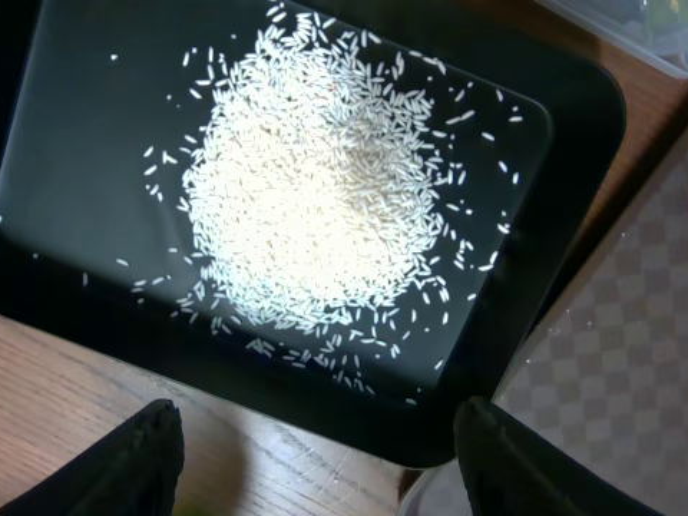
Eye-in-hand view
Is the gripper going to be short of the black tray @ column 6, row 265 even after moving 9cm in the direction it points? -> Yes
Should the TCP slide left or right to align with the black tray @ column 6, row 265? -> Relative to my fingers, the black tray @ column 6, row 265 is on my left.
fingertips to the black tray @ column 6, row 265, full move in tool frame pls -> In the end effector's own frame, reaching the black tray @ column 6, row 265 takes a move of 15.8cm to the left, 3.6cm down and 14.1cm forward.
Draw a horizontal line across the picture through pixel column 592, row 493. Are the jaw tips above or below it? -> In the picture, the jaw tips are above pixel column 592, row 493.
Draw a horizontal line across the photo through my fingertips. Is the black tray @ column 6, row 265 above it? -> Yes.
